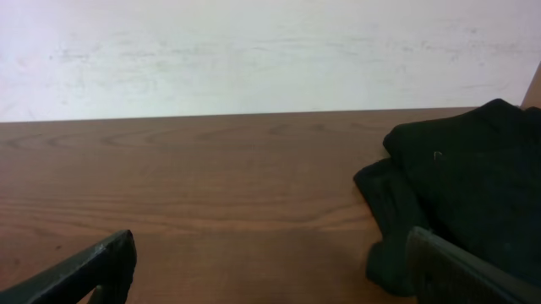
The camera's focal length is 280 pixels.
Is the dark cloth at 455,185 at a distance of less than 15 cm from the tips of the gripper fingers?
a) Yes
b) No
b) No
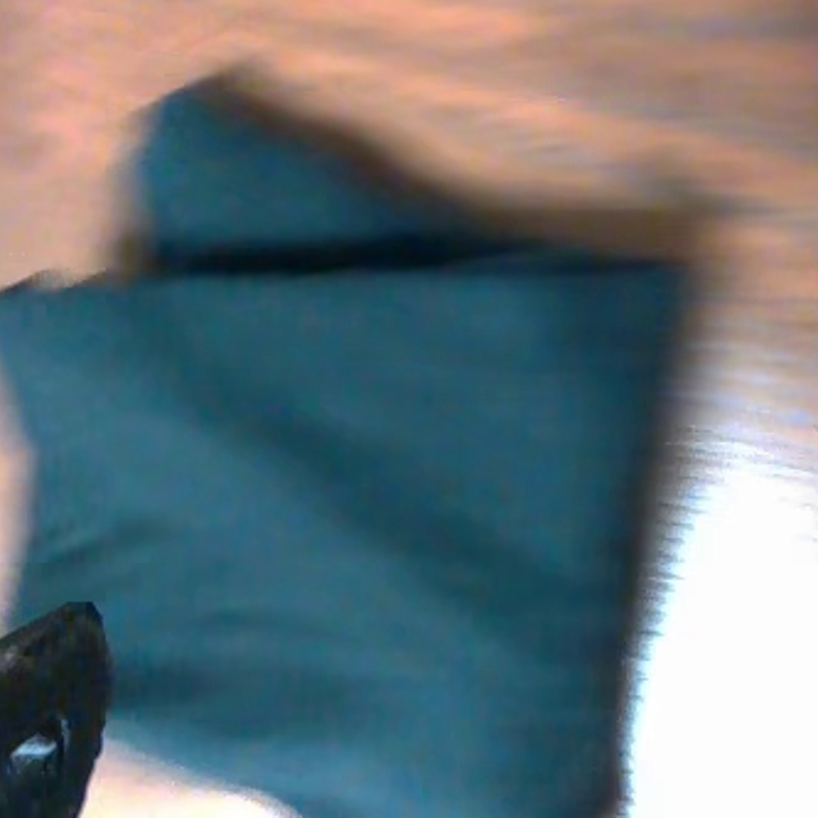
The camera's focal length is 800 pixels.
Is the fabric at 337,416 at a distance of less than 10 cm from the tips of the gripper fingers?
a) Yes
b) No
b) No
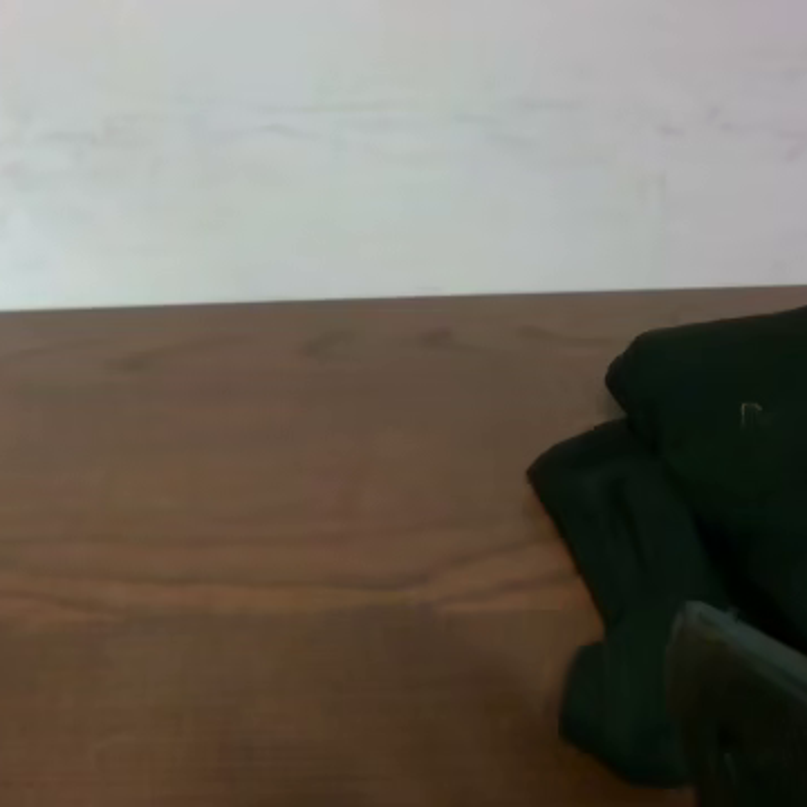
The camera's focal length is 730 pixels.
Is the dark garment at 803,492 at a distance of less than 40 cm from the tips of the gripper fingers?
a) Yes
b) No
a) Yes
